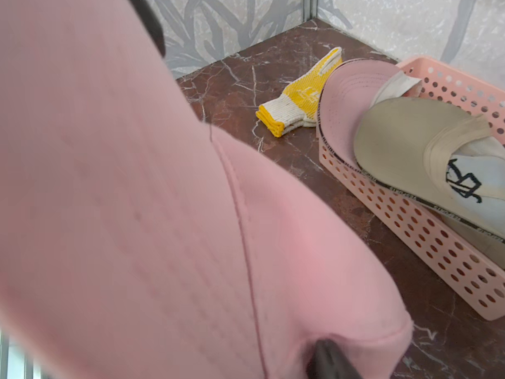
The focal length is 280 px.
> Measure the sideways offset of the yellow glove at (288, 112) from the jaws.
A: right 6.3 cm
B: left 6.3 cm
A: right 6.3 cm
> What advance is still needed to bring the fingertips level with the yellow glove at (288, 112)?
A: 30.1 cm
B: 20.8 cm
C: 43.5 cm
C: 43.5 cm
